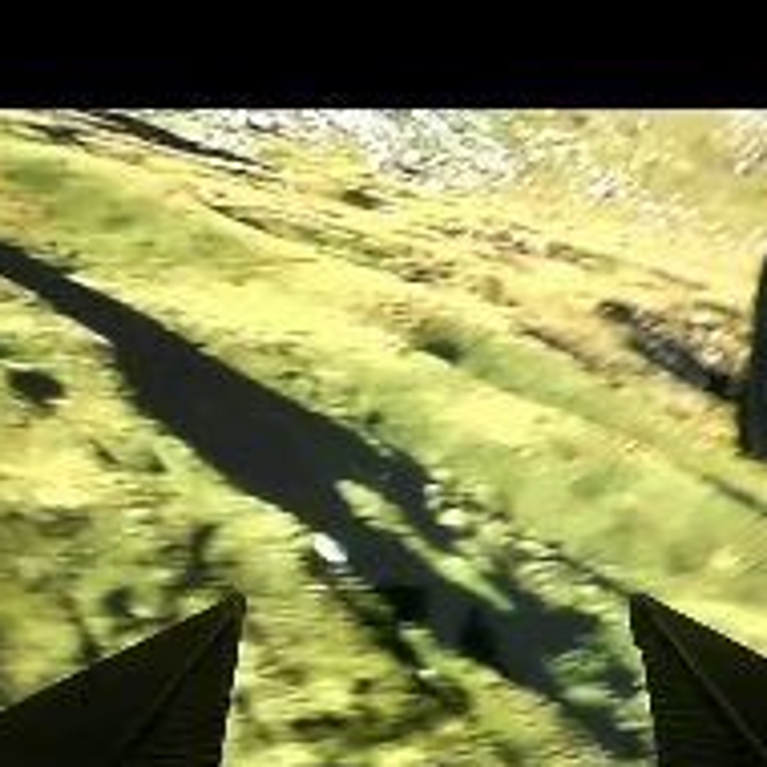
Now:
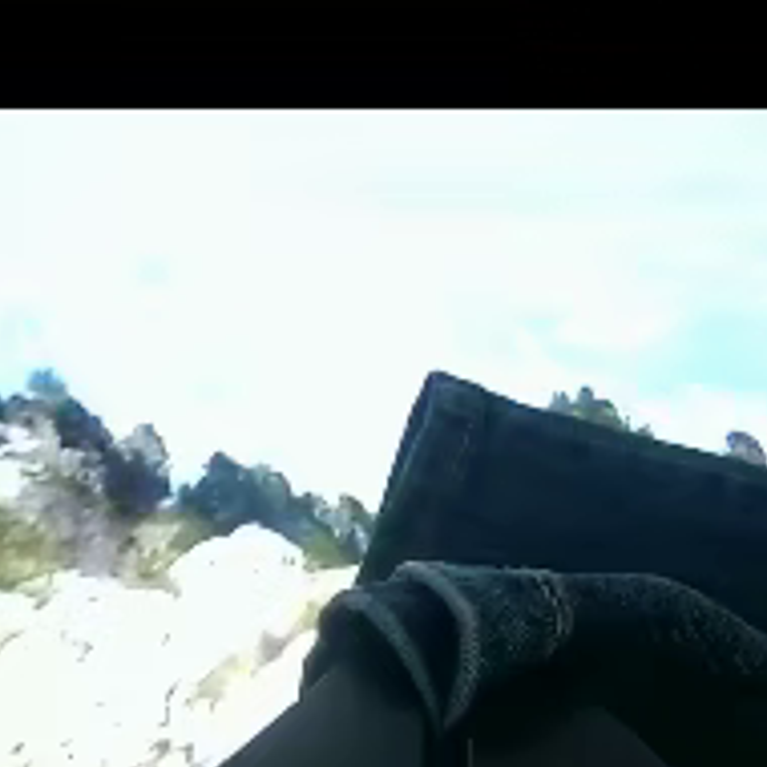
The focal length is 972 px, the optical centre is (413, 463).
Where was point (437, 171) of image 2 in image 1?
out of view
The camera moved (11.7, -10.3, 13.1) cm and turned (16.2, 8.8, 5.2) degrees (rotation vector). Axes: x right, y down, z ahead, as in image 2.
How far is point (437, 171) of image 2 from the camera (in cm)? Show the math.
In image 1: out of view, so can't triangulate
Depth by eye ≈ 37.8 cm
